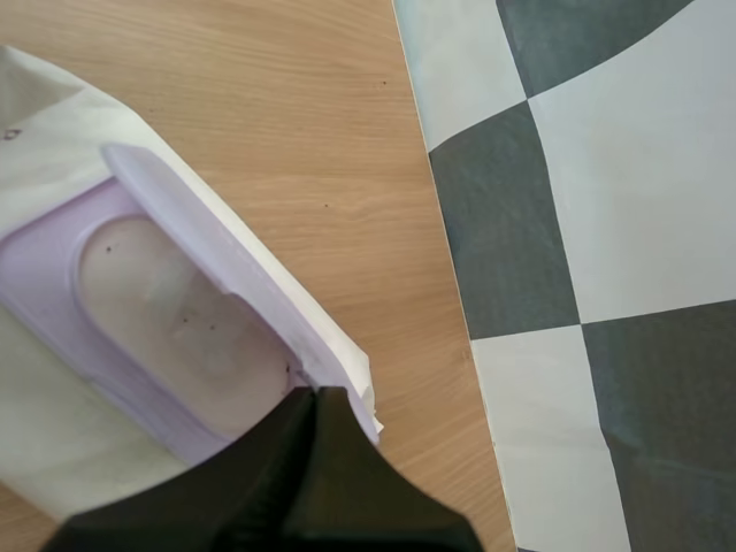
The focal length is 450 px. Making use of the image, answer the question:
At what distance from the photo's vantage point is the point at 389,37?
1.168 ft

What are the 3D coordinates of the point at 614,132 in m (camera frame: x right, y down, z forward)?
(0.141, -0.085, 0.255)

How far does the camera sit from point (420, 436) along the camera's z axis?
0.297 metres

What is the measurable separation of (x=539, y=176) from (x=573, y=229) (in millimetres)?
43

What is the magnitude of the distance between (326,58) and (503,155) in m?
0.142

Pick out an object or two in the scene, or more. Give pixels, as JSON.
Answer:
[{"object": "lid", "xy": [219, 248]}]

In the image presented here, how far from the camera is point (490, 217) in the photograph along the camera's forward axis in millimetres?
326

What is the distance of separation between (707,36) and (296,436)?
0.264m

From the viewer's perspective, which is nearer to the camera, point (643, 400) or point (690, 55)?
point (690, 55)

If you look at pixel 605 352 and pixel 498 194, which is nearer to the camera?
pixel 605 352

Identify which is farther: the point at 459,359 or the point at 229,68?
the point at 459,359

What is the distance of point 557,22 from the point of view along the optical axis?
276 mm

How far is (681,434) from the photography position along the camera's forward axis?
0.745 ft

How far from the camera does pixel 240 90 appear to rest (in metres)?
0.265

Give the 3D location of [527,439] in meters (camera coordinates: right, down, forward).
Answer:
(0.110, 0.113, 0.313)

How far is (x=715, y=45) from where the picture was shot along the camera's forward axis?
21.0 cm

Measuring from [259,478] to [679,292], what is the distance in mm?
236

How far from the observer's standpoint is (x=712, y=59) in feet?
0.694
